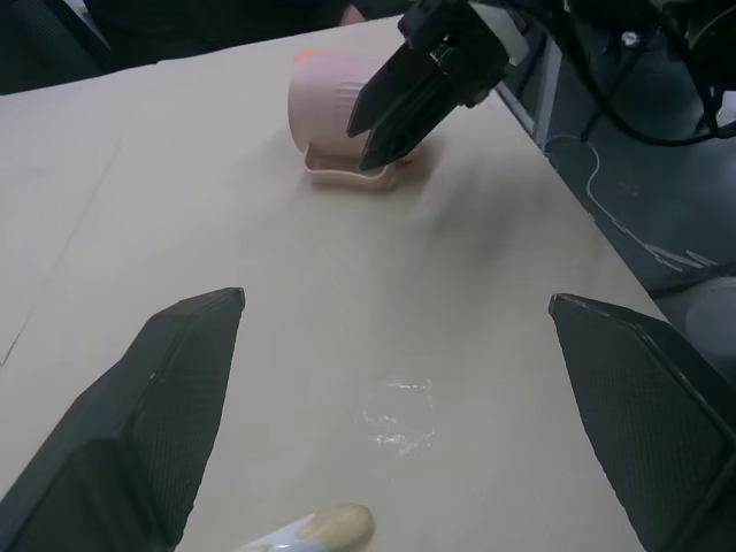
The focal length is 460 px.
- lens-to-spot at pixel x=289, y=200 distance: 0.378 m
- shallower of the spot at pixel x=462, y=196 and the spot at pixel x=451, y=27: the spot at pixel x=451, y=27
- 3D dist the spot at pixel x=200, y=315 to the spot at pixel x=451, y=27: 0.215 m
- the spot at pixel x=199, y=435 z-depth: 0.074 m
- viewer distance to the spot at pixel x=200, y=315: 0.078 m
- camera-to-spot at pixel x=705, y=395 distance: 0.061 m
